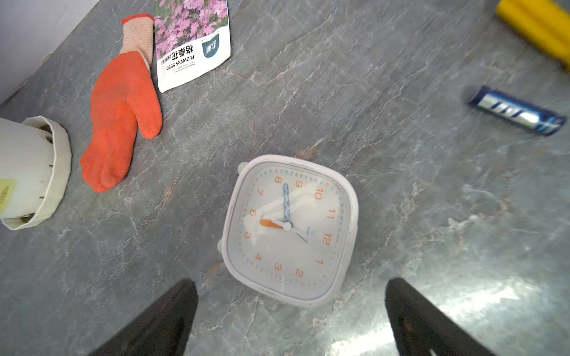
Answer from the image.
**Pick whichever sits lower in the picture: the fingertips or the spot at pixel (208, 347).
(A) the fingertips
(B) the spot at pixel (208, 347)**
B

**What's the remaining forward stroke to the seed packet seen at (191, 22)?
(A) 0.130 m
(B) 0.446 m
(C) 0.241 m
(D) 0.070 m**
C

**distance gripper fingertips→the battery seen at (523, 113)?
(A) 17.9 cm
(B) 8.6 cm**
A

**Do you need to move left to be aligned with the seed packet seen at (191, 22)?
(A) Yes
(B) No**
A

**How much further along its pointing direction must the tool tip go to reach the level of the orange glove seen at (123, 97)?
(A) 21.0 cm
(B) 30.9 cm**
A

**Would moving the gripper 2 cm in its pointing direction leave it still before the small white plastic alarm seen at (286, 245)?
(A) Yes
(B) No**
A

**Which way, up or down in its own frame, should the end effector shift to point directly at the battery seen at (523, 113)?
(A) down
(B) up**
B

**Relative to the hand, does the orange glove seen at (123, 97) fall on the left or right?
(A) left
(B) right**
A

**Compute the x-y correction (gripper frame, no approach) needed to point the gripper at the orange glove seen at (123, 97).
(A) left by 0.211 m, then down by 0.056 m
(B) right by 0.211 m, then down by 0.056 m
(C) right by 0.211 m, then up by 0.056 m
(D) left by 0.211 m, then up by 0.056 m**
D

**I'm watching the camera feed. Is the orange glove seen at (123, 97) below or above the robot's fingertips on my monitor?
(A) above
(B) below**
A

